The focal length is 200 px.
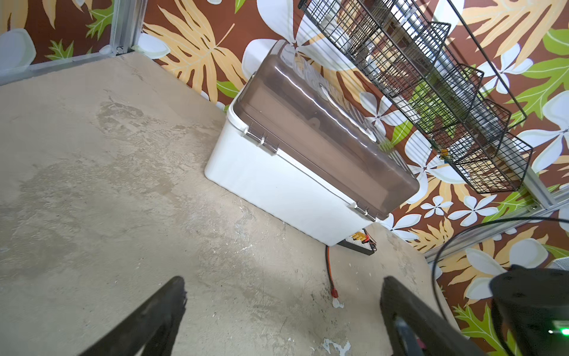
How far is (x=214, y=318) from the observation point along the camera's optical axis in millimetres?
238

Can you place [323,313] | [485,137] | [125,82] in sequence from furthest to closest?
1. [485,137]
2. [125,82]
3. [323,313]

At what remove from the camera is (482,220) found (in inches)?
28.19

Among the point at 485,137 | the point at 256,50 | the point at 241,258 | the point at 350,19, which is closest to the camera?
the point at 241,258

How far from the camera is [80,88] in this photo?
30.8 cm

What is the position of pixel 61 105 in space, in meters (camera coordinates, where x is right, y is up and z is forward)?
(-0.307, 0.091, 0.275)

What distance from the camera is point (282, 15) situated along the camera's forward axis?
427mm

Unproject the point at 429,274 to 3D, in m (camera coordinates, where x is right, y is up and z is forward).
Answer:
(0.529, -0.332, 0.718)

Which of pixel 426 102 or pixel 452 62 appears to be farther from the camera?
pixel 426 102

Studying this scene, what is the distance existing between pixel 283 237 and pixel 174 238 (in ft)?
0.629

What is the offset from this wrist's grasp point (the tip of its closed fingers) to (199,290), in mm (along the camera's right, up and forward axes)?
(-103, -82, 152)

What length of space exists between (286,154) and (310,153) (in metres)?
0.037

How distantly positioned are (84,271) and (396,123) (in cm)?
64.9

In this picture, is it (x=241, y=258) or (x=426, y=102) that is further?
(x=426, y=102)

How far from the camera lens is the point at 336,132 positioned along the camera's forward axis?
11.05 inches

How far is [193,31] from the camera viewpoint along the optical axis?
457mm

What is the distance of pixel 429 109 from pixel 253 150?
1.541ft

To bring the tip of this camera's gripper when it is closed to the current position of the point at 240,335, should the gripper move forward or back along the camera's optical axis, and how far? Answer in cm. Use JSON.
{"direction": "forward", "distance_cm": 15.0}

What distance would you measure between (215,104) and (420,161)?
24.39 inches

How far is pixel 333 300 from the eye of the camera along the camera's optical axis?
1.206ft

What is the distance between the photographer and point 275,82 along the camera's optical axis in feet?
0.815

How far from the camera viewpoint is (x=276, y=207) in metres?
0.375

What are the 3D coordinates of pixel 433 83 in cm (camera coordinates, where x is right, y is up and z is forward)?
(35.0, 20.0, 46.3)

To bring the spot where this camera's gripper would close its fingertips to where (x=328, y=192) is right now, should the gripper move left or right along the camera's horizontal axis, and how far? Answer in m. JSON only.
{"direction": "right", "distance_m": 0.076}

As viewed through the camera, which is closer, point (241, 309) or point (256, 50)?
point (241, 309)

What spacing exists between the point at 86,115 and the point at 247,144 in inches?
9.29

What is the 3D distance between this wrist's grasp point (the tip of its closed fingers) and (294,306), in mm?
260
